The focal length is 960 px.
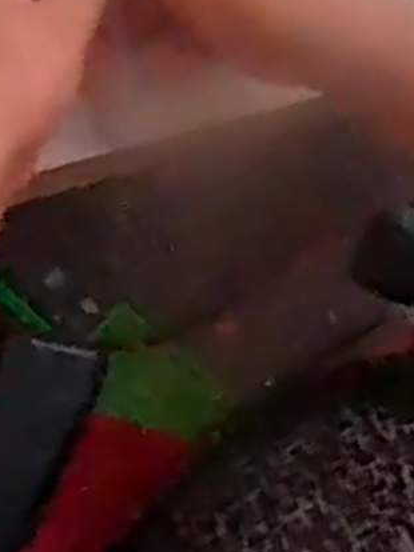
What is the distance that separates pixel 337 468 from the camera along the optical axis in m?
0.331

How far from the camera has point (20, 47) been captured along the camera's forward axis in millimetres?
321

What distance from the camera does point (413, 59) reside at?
31.7 centimetres

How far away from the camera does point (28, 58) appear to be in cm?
32.1

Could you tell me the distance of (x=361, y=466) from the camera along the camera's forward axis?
32.4 cm

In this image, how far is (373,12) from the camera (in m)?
0.313

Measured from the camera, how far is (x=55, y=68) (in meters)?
0.324

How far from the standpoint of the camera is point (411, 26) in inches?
12.36

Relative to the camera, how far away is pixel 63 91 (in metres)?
0.327
